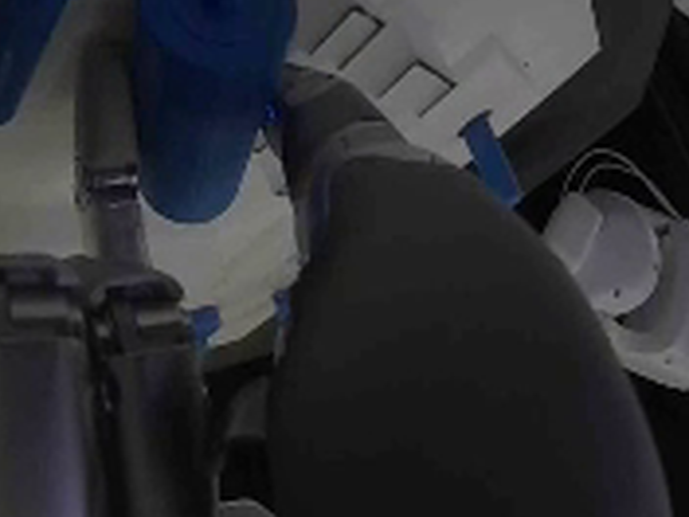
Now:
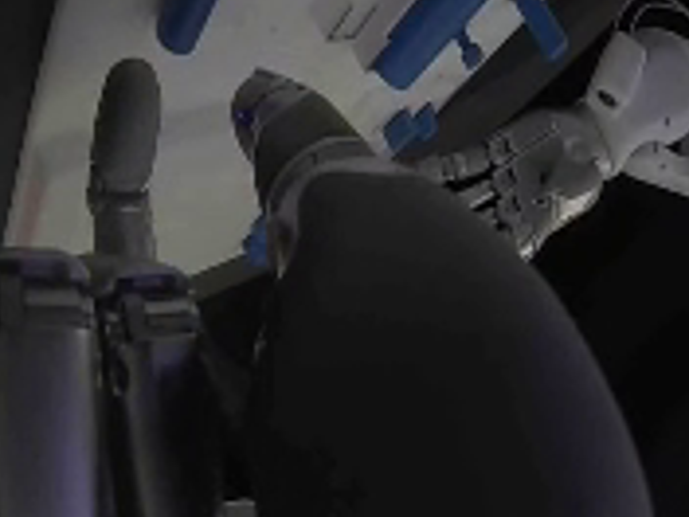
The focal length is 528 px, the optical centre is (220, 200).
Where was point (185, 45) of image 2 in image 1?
[1, 115]
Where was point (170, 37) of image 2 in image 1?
out of view
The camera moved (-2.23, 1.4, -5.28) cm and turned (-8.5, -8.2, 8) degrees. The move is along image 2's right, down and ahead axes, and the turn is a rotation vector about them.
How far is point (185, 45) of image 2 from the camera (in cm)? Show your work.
Same point in image 1: (1, 115)
Lens distortion: too large to triangulate
Estimated depth ~ 15.8 cm
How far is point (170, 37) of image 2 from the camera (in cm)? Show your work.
Same point in image 1: out of view, so can't triangulate
Estimated depth ~ 15.5 cm
